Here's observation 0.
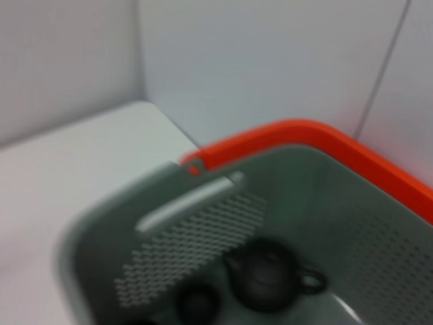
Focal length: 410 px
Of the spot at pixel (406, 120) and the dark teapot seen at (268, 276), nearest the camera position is the spot at pixel (406, 120).
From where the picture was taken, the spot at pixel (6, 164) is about 58 centimeters away.
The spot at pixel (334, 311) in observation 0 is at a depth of 44 centimeters.
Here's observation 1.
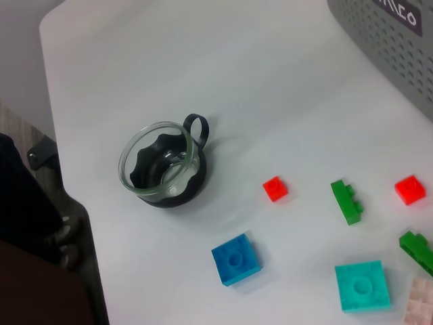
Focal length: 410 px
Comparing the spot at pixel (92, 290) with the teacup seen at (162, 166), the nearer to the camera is the teacup seen at (162, 166).
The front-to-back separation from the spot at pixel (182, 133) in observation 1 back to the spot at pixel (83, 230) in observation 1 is 106 centimeters.
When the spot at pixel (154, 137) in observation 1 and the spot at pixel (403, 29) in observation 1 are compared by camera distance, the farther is the spot at pixel (154, 137) in observation 1.
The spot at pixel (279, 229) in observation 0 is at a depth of 47 centimeters.
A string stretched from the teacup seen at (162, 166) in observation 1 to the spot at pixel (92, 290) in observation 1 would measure 106 centimeters.
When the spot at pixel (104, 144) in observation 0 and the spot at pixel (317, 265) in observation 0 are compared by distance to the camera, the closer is the spot at pixel (317, 265) in observation 0.
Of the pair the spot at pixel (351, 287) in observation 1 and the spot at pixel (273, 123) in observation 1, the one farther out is the spot at pixel (273, 123) in observation 1.
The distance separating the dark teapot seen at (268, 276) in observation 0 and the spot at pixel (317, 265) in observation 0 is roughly 8 centimeters.
